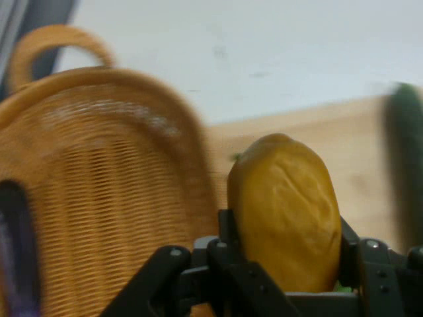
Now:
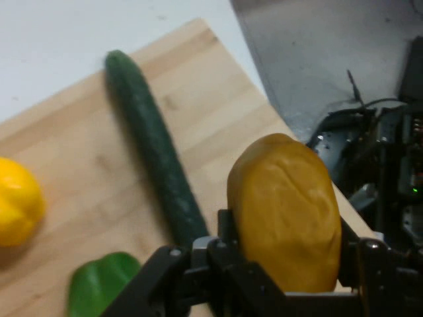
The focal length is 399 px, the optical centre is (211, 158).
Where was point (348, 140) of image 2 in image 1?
out of view
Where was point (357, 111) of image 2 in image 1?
out of view
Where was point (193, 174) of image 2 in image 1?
out of view
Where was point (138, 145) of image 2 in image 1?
[410, 180]
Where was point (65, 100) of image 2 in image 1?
[342, 113]
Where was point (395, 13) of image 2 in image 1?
out of view
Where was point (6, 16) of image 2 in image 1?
[303, 21]
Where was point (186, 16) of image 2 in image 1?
out of view
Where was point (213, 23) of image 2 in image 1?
out of view
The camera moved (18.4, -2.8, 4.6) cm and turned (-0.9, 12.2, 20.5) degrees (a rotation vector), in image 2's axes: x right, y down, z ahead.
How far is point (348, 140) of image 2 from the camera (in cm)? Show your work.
Same point in image 1: out of view, so can't triangulate
Depth by eye ≈ 80.8 cm
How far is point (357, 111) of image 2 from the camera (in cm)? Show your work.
Same point in image 1: out of view, so can't triangulate
Depth by eye ≈ 82.6 cm
